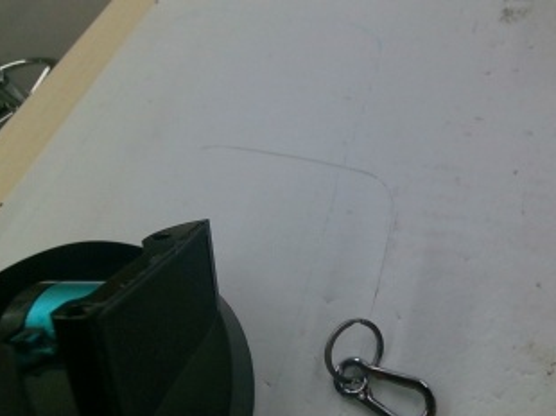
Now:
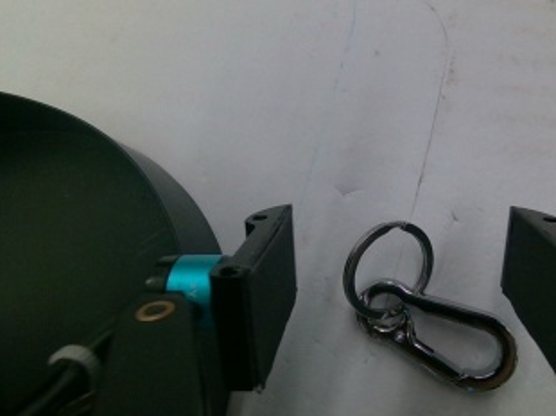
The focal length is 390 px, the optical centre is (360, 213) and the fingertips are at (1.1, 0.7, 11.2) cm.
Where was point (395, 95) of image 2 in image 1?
[360, 238]
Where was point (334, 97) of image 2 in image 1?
[322, 240]
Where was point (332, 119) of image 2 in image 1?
[321, 253]
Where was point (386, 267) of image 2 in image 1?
[354, 349]
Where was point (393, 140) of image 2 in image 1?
[359, 267]
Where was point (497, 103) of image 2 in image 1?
[424, 242]
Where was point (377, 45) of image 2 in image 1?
[350, 207]
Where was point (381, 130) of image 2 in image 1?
[351, 260]
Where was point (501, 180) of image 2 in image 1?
[427, 291]
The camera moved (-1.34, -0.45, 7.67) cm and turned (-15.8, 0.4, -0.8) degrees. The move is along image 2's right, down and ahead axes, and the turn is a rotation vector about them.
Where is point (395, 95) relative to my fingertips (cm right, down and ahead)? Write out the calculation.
Match in image 1: (360, 238)
Lens distortion: small
Without the rotation = (360, 238) rotated by (15.8, -0.4, 0.8) degrees = (358, 129)
Parallax in x = 358 - 395 = -37 px
Pixels from centre = 358 - 360 = -2 px
Depth = (focal length * move right - pixels from centre * move ahead) / parallax = (390 * (-1.34) - (-2) * 7.67) / (-37) = (-522.6 - (-15.34)) / (-37) = -507.26 / (-37) = 13.7 cm
Right of the camera = (x - centre x) * depth / focal length = (395 - 360) * 13.7 / 390 = 1.2 cm
Down from the camera = (y - centre y) * depth / focal length = (95 - 213) * 13.7 / 390 = -4.1 cm
Offset = (right, down, depth) - fingertips = (1.2, -4.1, 13.7) - (1.1, 0.7, 11.2) = (0.1, -4.8, 2.5) cm
Would the fingertips close on that exact spot? no
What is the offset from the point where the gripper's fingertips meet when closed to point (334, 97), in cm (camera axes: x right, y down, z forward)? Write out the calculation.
Match in image 1: (322, 240)
Lens distortion: small
Without the rotation = (322, 240) rotated by (15.8, -0.4, 0.8) degrees = (319, 131)
Parallax in y = 131 - 97 = 34 px
Pixels from centre = 131 - 213 = -82 px
Depth = (focal length * move down - pixels from centre * move ahead) / parallax = (390 * (-0.45) - (-82) * 7.67) / 34 = (-175.5 - (-628.94)) / 34 = 453.44 / 34 = 13.3 cm
Right of the camera = (x - centre x) * depth / focal length = (334 - 360) * 13.3 / 390 = -0.9 cm
Down from the camera = (y - centre y) * depth / focal length = (97 - 213) * 13.3 / 390 = -4.0 cm
Offset = (right, down, depth) - fingertips = (-0.9, -4.0, 13.3) - (1.1, 0.7, 11.2) = (-2.0, -4.7, 2.1) cm
Would the fingertips close on that exact spot? no
